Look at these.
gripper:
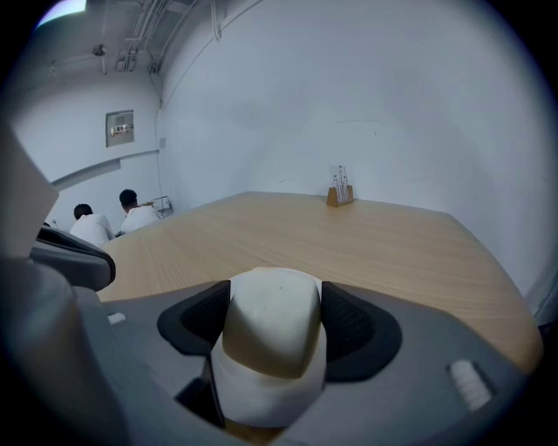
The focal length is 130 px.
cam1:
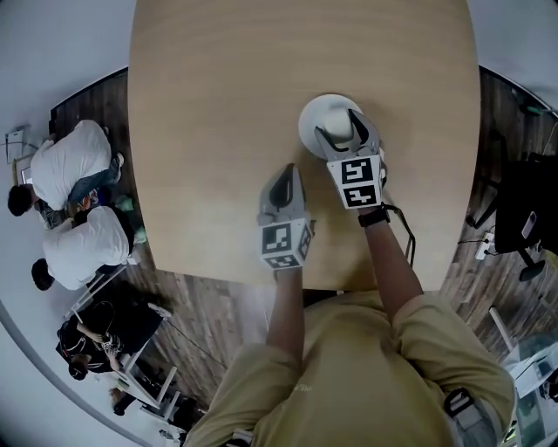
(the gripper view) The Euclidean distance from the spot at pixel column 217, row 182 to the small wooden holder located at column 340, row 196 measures 87 cm.
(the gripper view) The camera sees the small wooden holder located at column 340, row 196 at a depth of 40 cm.
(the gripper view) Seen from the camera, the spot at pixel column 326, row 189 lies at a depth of 51 cm.
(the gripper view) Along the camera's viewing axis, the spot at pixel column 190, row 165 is 111 cm out.
